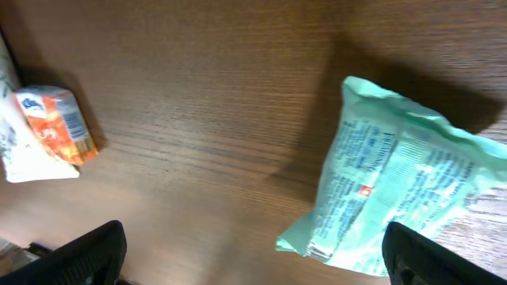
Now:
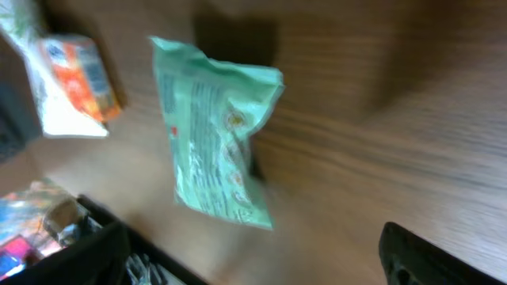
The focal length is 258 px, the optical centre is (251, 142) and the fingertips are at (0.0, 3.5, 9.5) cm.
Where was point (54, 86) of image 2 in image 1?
[27, 136]
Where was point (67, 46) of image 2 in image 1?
[45, 98]
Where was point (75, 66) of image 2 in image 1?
[53, 116]
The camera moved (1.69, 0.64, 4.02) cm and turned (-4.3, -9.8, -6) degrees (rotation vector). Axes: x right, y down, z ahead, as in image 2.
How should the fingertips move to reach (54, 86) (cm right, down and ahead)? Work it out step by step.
In image 1: (27, 136)
Lens distortion: small
With the camera's turn undone = (27, 136) rotated by (4.3, 9.8, 6) degrees = (96, 100)
Shift in x = 96 − 54 = 42 px
Pixels from centre = 96 − 251 = -155 px
Depth = (focal length × move right − pixels from centre × move ahead) / shift = (258 × 1.69 − (-155) × 4.02) / 42 = (436.02 − (-623.1)) / 42 = 1059.12 / 42 = 25.2 cm
Right of the camera ≈ -19.5 cm
Down from the camera ≈ -5.5 cm
Offset = (right, down, depth) − fingertips = (-19.5, -5.5, 25.2) − (0.0, 3.5, 9.5) = (-19.5, -9.0, 15.7) cm
Would the fingertips close on that exact spot? no
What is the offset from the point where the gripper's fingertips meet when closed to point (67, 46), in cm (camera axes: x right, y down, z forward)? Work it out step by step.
In image 1: (45, 98)
Lens distortion: small
With the camera's turn undone = (45, 98) rotated by (4.3, 9.8, 6) degrees = (112, 66)
Shift in x = 112 − 67 = 45 px
Pixels from centre = 112 − 251 = -139 px
Depth = (focal length × move right − pixels from centre × move ahead) / shift = (258 × 1.69 − (-139) × 4.02) / 45 = (436.02 − (-558.78)) / 45 = 994.8 / 45 = 22.1 cm
Right of the camera ≈ -15.9 cm
Down from the camera ≈ -8.3 cm
Offset = (right, down, depth) − fingertips = (-15.9, -8.3, 22.1) − (0.0, 3.5, 9.5) = (-15.9, -11.8, 12.6) cm
Would the fingertips close on that exact spot? no
